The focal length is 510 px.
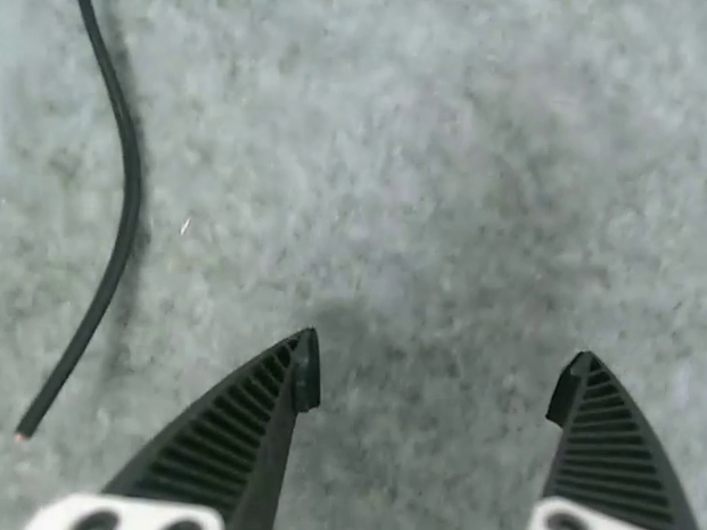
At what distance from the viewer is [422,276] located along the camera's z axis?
0.475 ft

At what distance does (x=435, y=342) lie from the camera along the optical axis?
0.144m

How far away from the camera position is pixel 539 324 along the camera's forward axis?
150mm

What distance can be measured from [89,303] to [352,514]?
0.086 metres

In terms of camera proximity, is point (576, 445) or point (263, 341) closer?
point (576, 445)

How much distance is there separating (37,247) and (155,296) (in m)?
0.030

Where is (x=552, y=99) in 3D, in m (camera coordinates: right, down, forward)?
(0.061, -0.051, 0.157)

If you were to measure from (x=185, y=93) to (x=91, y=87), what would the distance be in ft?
0.075

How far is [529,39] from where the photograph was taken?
0.518 ft

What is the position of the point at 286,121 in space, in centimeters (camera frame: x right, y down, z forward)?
(-1.8, -4.0, 14.1)

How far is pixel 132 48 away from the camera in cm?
13.6

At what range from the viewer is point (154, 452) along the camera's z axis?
0.085 meters

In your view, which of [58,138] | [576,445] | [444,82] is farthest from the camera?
[444,82]

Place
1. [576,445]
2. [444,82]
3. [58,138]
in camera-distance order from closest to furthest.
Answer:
[576,445] → [58,138] → [444,82]

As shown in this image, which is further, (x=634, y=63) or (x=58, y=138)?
(x=634, y=63)

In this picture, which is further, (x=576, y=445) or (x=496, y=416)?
(x=496, y=416)

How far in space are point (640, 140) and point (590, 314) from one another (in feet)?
0.192

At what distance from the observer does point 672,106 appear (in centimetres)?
16.6

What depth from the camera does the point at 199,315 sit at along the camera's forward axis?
0.437 ft

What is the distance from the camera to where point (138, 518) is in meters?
0.071

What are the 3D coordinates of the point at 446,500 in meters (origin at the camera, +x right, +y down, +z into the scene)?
(0.026, 0.065, 0.141)

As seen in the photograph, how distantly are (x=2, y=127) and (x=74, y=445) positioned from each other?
80 mm
